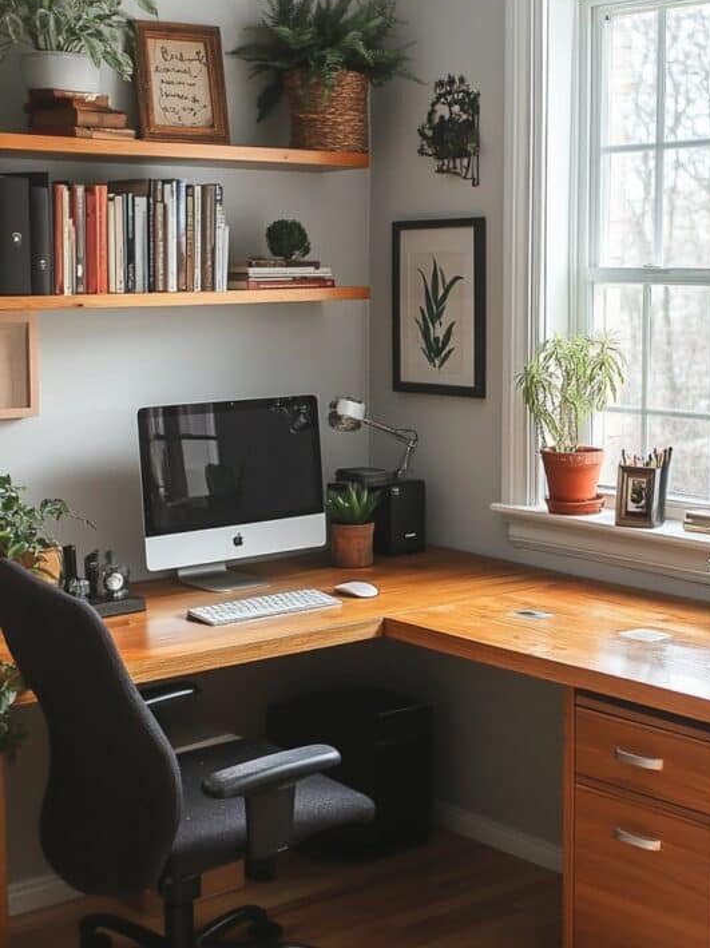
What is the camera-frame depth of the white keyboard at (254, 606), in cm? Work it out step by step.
Edges: (187, 619), (335, 596)
True size parallel to the image plane ≈ 33.3 cm
Size in pixels = √((335 − 187)² + (619 − 596)²) = 150 px
Focal length ≈ 1580 px
Distance = focal length × true size / size in pixels = 1580 × 33.3 / 150 = 350.8 cm
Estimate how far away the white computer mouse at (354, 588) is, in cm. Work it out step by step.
Edges: (334, 589), (378, 589)
True size parallel to the image plane ≈ 10.4 cm
Size in pixels = 378 − 334 = 44 px
Distance = focal length × true size / size in pixels = 1580 × 10.4 / 44 = 373.5 cm
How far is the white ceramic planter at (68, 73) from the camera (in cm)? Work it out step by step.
Edges: (25, 68), (101, 76)
True size parallel to the image plane ≈ 16.9 cm
Size in pixels = √((101 − 25)² + (76 − 68)²) = 76 px
Distance = focal length × true size / size in pixels = 1580 × 16.9 / 76 = 351.3 cm
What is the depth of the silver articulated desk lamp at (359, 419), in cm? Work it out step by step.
Edges: (330, 402), (411, 461)
True size parallel to the image plane ≈ 25.4 cm
Size in pixels = √((411 − 330)² + (461 − 402)²) = 100 px
Distance = focal length × true size / size in pixels = 1580 × 25.4 / 100 = 401.3 cm
